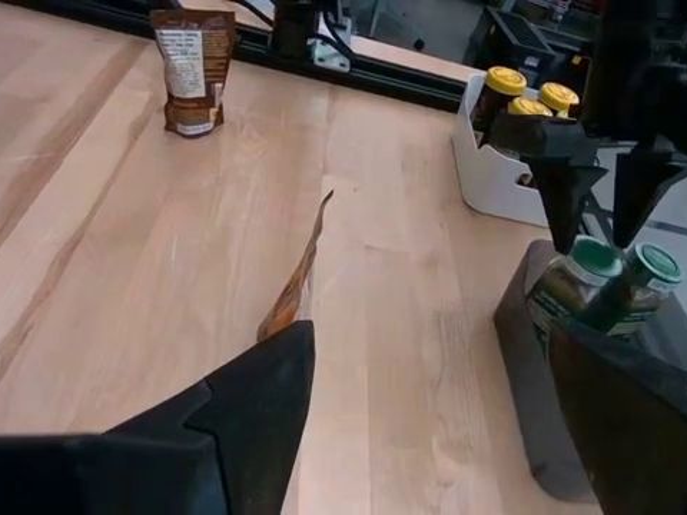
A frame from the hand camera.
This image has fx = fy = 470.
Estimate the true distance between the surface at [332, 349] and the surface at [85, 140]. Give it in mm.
314 millimeters.
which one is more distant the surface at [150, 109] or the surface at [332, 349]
The surface at [150, 109].
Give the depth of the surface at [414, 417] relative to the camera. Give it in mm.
340 millimeters.
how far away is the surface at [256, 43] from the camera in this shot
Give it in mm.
635 millimeters.
